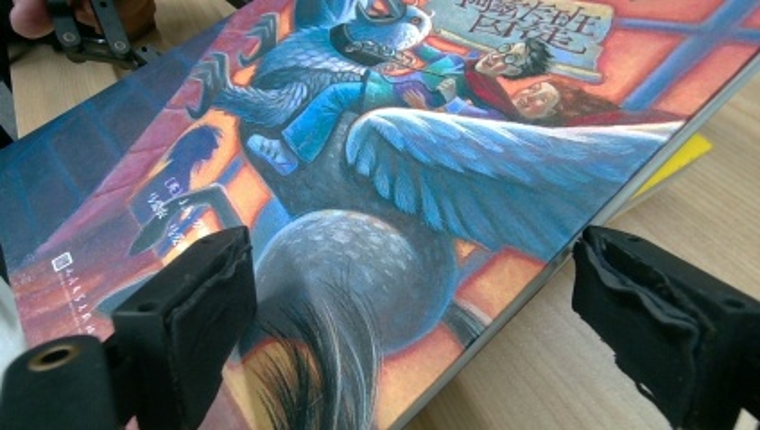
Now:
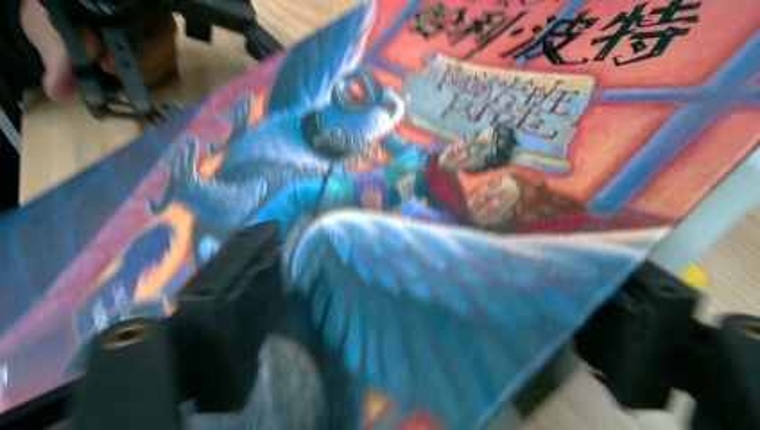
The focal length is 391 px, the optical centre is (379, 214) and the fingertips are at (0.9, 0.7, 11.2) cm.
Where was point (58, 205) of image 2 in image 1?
[90, 117]
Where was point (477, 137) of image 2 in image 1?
[510, 48]
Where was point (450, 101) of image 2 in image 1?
[476, 16]
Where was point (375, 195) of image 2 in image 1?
[417, 95]
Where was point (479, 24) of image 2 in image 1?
out of view
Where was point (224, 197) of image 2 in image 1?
[265, 101]
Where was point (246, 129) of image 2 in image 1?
[275, 43]
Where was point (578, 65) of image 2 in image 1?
out of view
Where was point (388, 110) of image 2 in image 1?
[415, 23]
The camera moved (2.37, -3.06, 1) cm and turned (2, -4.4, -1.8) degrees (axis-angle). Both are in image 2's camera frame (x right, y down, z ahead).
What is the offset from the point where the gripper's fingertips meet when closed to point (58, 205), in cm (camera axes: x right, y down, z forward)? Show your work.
Match in image 1: (90, 117)
Lens distortion: small
Corrected for the turn = (90, 117) rotated by (-2, 4.4, 1.8) degrees = (139, 128)
Disparity in x = 139 - 58 = 81 px
Pixels from centre = 139 - 379 = -240 px
Depth = (focal length × move right - pixels from centre × move ahead) / disparity = (391 × 2.37 - (-240) × 1) / 81 = (926.67 - (-240)) / 81 = 1166.67 / 81 = 14.4 cm
Right of the camera ≈ -12.0 cm
Down from the camera ≈ -0.4 cm
Offset = (right, down, depth) - fingertips = (-12.0, -0.4, 14.4) - (0.9, 0.7, 11.2) = (-12.9, -1.1, 3.2) cm
Would the fingertips close on that exact spot? no
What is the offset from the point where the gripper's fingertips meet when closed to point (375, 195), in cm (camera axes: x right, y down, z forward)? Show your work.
Match in image 1: (417, 95)
Lens distortion: small
Corrected for the turn = (417, 95) rotated by (-2, 4.4, 1.8) degrees = (451, 110)
Disparity in y = 110 - 195 = -85 px
Pixels from centre = 110 - 214 = -104 px
Depth = (focal length × move down - pixels from centre × move ahead) / disparity = (391 × (-3.06) - (-104) × 1) / (-85) = (-1196.46 - (-104)) / (-85) = -1092.46 / (-85) = 12.9 cm
Right of the camera = (x - centre x) × depth / focal length = (375 - 379) × 12.9 / 391 = -0.1 cm
Down from the camera = (y - centre y) × depth / focal length = (195 - 214) × 12.9 / 391 = -0.6 cm
Offset = (right, down, depth) - fingertips = (-0.1, -0.6, 12.9) - (0.9, 0.7, 11.2) = (-1.0, -1.3, 1.7) cm
Would the fingertips close on that exact spot? no
